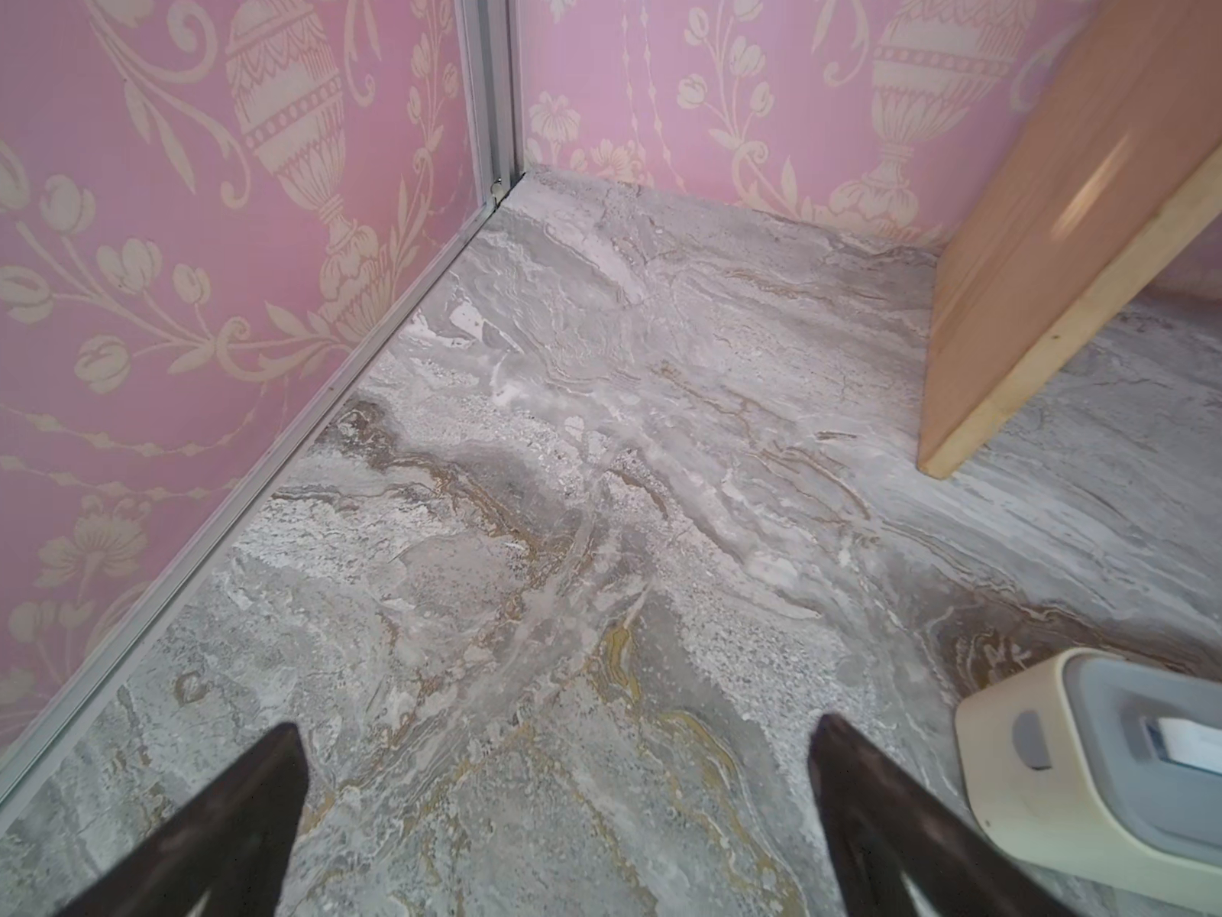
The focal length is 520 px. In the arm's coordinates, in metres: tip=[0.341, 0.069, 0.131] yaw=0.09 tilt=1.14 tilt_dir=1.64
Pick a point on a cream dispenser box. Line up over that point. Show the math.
Cream dispenser box: at (1133, 778)
Spot straight below the gripper: (550, 811)
Offset right in the image ≈ 0.165 m
Offset up in the image ≈ 0.001 m
Image right, in the arm's axes = (cos(yaw), sin(yaw)) = (cos(0.09), sin(0.09)) = (0.996, 0.090)
Image up, in the arm's axes = (-sin(yaw), cos(yaw)) = (-0.090, 0.996)
Move = offset right * image right + offset up * image up = 0.165 * (0.996, 0.090) + 0.001 * (-0.090, 0.996) = (0.164, 0.016) m
Goal = tip + move = (0.341, 0.069) + (0.164, 0.016) = (0.505, 0.085) m
Distance to move = sqrt(0.164^2 + 0.016^2) = 0.165 m
Lined up to begin with (within 0.02 m)? 0.165 >= 0.02, so no
